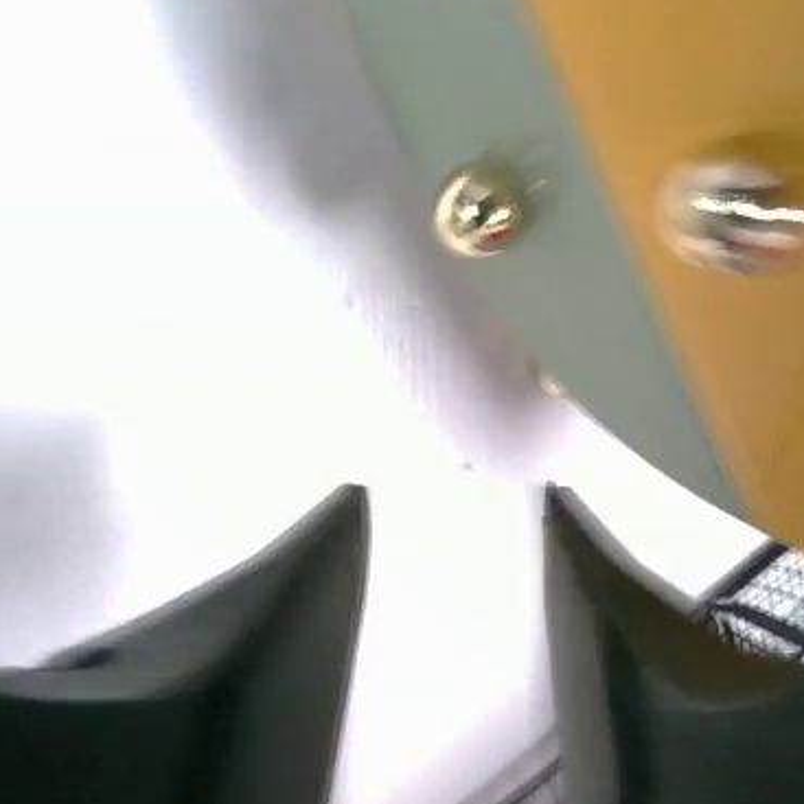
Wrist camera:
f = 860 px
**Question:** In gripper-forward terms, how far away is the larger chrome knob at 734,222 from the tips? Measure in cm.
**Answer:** Approximately 2.0 centimetres

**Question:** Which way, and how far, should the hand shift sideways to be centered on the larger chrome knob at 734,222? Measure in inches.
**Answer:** 1.7 inches to the right

